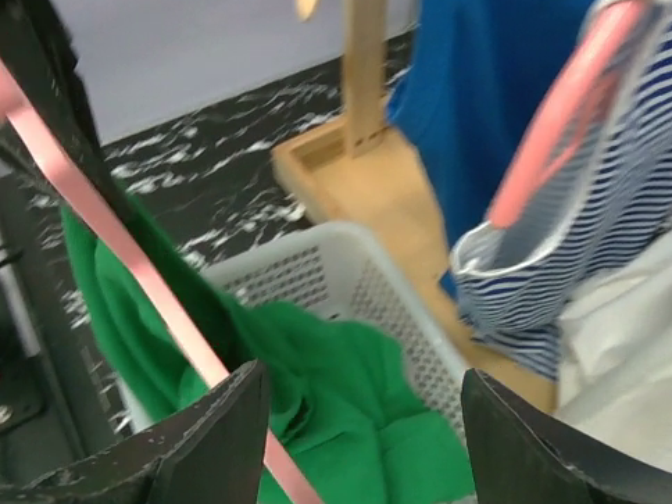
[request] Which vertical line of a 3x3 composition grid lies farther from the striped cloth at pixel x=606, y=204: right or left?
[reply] left
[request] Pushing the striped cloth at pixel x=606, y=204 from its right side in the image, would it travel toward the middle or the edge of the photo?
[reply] the middle
